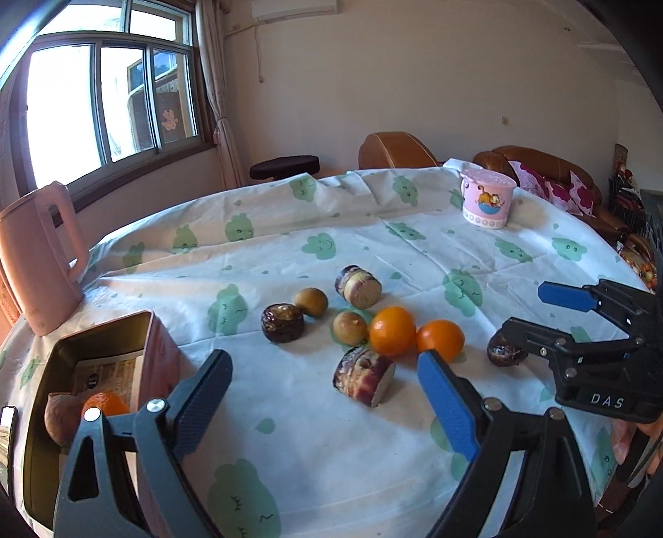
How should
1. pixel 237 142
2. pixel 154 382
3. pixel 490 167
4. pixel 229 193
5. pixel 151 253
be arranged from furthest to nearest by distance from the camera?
1. pixel 237 142
2. pixel 490 167
3. pixel 229 193
4. pixel 151 253
5. pixel 154 382

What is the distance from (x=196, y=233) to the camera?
0.349m

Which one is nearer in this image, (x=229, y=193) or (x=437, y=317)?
(x=437, y=317)

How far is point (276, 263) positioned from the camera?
0.998 ft

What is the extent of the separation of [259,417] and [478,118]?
289.8cm

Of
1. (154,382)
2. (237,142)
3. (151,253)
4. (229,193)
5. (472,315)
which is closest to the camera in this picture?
(154,382)

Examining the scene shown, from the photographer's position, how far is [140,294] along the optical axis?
0.272 meters

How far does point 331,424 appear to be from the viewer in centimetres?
14.2

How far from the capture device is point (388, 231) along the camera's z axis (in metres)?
0.349

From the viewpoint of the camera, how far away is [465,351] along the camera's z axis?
0.573ft

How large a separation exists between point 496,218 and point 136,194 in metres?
1.606

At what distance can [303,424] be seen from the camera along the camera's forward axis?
143 millimetres

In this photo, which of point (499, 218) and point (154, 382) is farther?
point (499, 218)

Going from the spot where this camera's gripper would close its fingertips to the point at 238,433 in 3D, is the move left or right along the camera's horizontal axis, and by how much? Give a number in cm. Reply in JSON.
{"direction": "left", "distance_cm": 5.6}

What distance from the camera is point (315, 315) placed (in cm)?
21.6

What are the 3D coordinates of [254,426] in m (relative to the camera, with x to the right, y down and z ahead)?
(-0.046, 0.094, 0.143)

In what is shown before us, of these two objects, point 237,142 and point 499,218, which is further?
point 237,142

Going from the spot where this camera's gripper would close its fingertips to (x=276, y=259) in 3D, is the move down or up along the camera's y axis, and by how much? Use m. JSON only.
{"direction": "up", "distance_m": 0.065}

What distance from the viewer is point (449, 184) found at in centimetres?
42.4

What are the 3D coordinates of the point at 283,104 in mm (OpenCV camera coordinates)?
(-382, -1683, 1935)

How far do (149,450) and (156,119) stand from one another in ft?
6.459

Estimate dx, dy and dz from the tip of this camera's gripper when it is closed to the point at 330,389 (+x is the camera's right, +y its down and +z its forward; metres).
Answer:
(0.004, 0.039, 0.033)

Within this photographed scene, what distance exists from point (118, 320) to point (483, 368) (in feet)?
1.005

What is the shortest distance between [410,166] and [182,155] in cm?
156.3

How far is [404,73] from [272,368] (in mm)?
2618

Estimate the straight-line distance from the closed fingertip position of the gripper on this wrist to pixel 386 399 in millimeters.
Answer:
64

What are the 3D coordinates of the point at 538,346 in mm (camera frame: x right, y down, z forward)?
(128, 38, 107)
